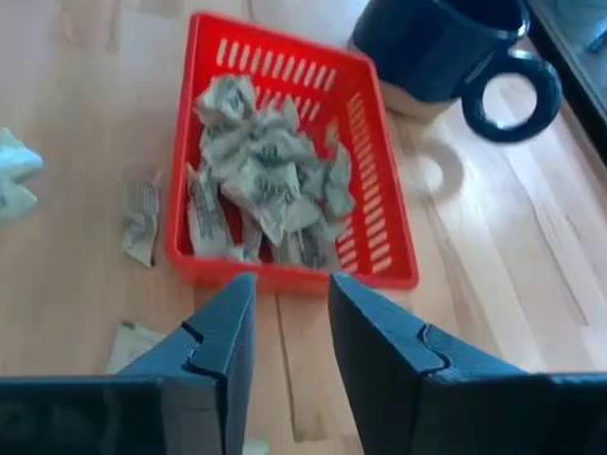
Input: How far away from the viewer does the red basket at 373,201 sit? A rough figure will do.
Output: Roughly 0.22 metres
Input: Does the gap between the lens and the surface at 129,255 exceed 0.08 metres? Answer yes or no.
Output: Yes
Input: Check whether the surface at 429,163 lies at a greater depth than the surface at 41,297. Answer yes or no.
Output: Yes
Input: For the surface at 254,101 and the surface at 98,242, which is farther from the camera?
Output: The surface at 254,101
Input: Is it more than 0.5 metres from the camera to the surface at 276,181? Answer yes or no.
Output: No
